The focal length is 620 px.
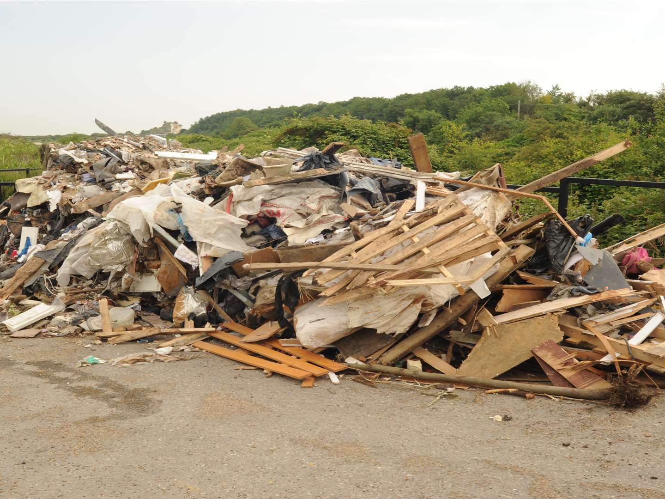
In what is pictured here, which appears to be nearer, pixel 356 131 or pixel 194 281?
pixel 194 281

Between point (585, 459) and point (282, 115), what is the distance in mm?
41566

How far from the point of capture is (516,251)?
19.0ft

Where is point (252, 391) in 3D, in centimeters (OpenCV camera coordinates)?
(-65, 115, 503)

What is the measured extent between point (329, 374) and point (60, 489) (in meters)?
2.36

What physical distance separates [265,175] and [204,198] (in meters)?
1.12

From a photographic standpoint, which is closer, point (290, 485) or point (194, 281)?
point (290, 485)

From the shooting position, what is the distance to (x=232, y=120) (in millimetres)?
47037

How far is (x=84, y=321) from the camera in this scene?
672 cm

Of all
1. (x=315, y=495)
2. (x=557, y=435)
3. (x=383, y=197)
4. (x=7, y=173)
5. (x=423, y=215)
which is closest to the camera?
(x=315, y=495)

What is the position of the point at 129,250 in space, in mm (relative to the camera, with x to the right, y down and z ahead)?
(-2400, 13, 7382)

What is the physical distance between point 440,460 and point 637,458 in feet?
3.97

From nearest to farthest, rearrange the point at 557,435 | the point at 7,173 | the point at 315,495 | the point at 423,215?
the point at 315,495
the point at 557,435
the point at 423,215
the point at 7,173

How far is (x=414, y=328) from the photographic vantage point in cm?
554

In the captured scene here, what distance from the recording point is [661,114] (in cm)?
1799

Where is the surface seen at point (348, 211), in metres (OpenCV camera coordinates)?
(0.18, -0.41, 6.71)

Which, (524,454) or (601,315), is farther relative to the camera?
(601,315)

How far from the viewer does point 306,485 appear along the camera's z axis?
3.51 metres

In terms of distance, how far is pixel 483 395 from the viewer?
4.81 meters

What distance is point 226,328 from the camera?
6.43m

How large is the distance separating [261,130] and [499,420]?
1107 inches

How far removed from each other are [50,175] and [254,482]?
8.79 m

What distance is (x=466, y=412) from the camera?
453cm
